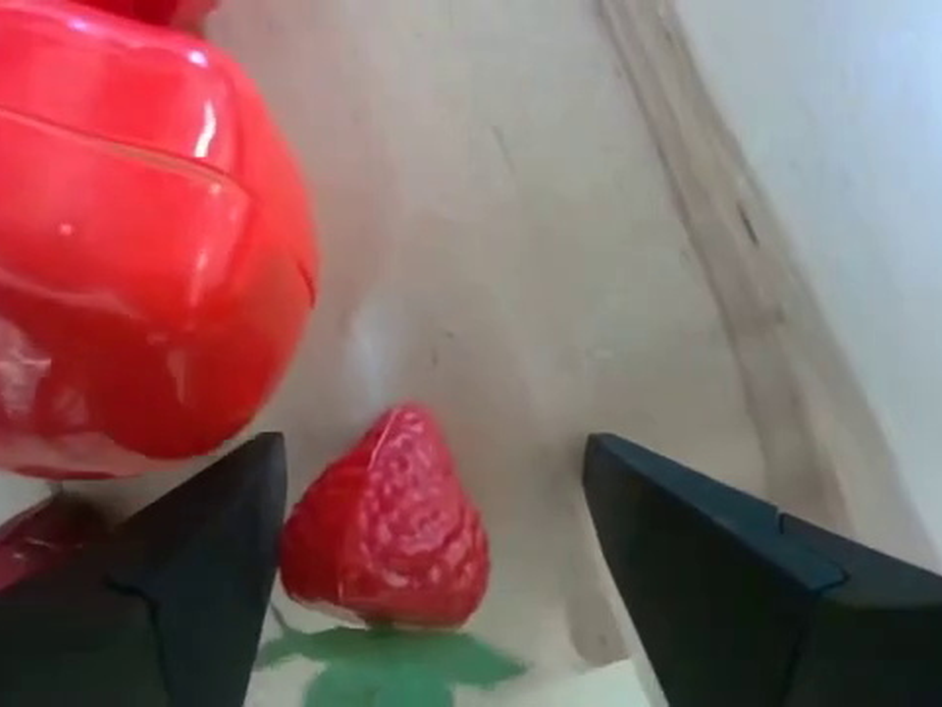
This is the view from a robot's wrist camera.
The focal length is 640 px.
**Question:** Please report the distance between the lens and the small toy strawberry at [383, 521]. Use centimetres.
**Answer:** 9.2cm

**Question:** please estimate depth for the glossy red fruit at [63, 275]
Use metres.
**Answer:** 0.056m

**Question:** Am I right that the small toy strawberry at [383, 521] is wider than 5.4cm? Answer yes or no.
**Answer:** No

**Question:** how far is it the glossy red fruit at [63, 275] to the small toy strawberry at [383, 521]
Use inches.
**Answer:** 2.2in

